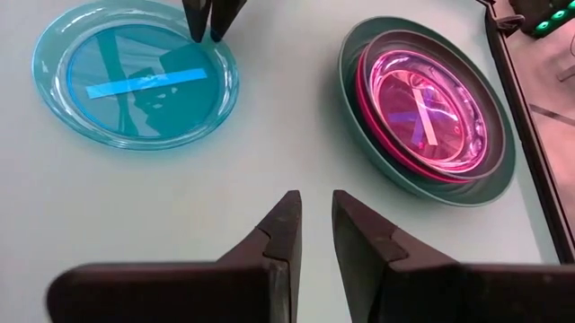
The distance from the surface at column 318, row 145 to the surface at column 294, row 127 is 0.032 meters.
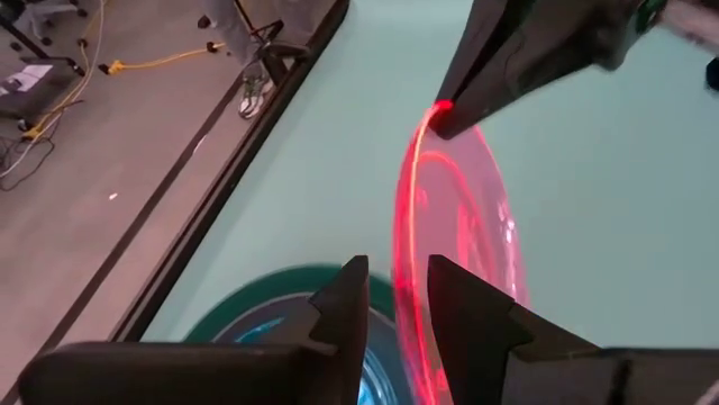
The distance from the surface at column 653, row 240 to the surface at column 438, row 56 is 0.290 meters.
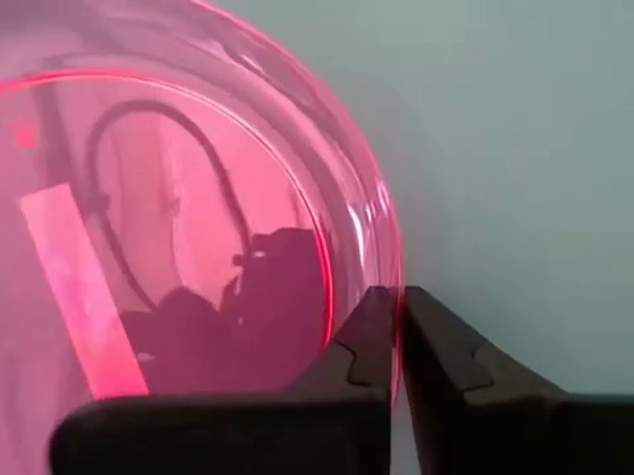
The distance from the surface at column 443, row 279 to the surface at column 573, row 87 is 0.064 meters.
